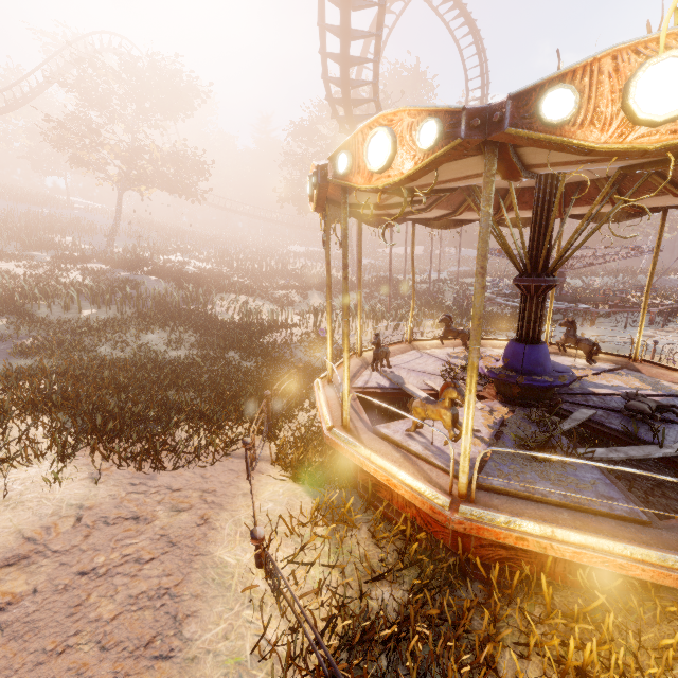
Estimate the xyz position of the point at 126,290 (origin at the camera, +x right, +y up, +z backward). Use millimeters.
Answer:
(-10368, 2353, -16547)

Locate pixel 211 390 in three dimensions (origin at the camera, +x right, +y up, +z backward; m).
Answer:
(-3.49, -1.41, -9.27)

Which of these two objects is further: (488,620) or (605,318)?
(605,318)

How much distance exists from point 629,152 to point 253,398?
27.2 ft

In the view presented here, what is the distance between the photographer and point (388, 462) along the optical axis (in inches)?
161

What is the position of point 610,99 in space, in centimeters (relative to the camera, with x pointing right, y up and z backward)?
(180, 159, -224)

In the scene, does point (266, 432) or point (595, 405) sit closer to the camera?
point (595, 405)

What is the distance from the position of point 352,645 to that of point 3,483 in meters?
4.71

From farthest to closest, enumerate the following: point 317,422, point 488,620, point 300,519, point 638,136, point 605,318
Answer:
point 605,318 > point 317,422 > point 300,519 > point 488,620 > point 638,136

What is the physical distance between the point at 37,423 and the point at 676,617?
8439mm

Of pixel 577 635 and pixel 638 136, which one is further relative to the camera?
pixel 577 635

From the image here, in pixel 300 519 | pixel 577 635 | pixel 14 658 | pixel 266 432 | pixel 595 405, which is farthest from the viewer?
pixel 266 432

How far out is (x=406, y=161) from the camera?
3.11 m

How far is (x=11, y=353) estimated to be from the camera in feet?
29.4

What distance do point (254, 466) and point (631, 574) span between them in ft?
16.9

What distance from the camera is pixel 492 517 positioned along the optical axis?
3.26m

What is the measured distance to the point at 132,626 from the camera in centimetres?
288

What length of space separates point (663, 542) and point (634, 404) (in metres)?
2.89

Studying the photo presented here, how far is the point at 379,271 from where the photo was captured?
161 feet

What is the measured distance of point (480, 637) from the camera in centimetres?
333

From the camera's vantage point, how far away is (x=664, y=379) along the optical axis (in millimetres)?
7035

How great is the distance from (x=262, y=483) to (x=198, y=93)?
3365 cm

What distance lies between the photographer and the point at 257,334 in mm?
13461
